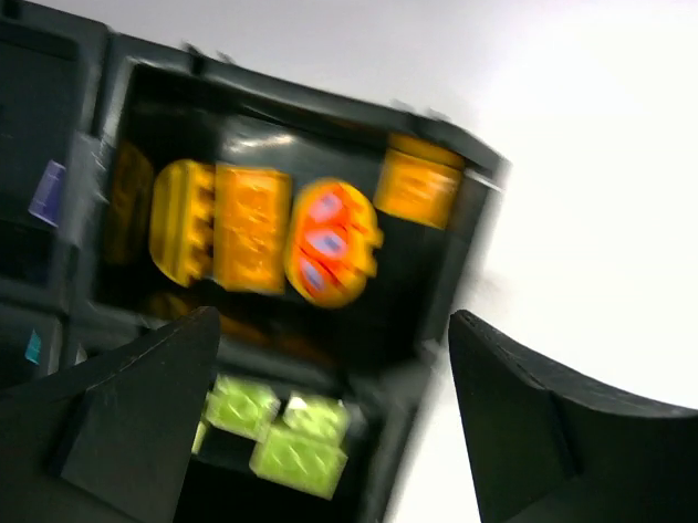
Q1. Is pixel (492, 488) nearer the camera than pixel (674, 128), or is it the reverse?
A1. Pixel (492, 488).

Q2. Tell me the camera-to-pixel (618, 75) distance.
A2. 0.237m.

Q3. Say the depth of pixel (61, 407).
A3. 0.068m.

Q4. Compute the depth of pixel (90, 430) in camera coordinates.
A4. 0.075m.

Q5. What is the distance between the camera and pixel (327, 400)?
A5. 0.188m.

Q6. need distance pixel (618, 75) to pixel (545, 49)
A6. 0.043m.

